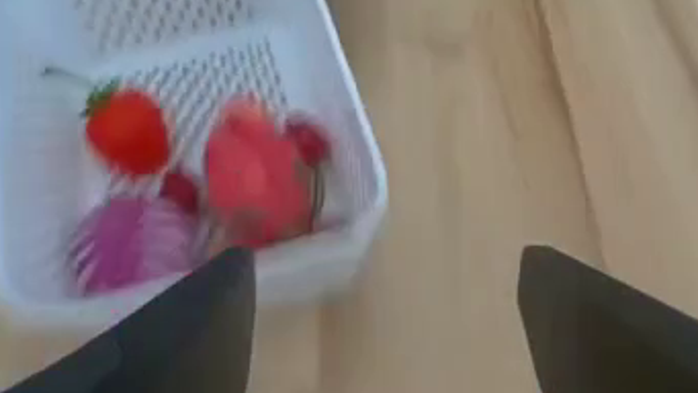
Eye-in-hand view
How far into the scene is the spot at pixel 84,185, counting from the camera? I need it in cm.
33.3 centimeters

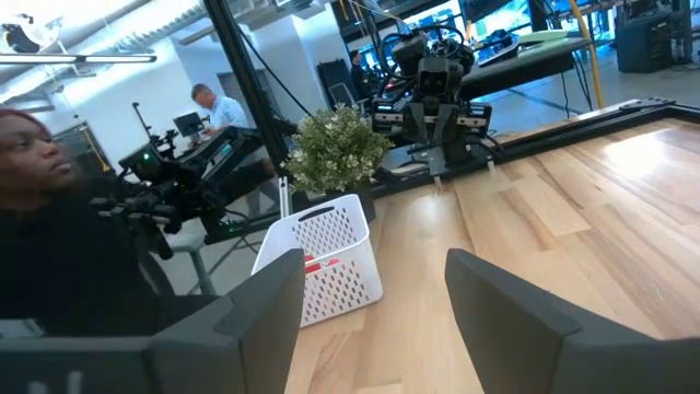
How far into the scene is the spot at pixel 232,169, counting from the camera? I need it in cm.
89.6 centimeters

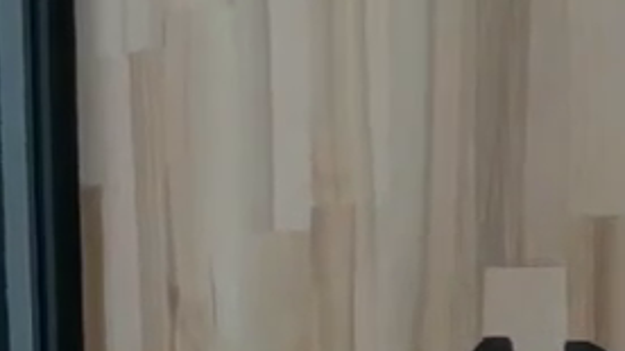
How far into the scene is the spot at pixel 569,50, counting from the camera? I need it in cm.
34.3 centimeters

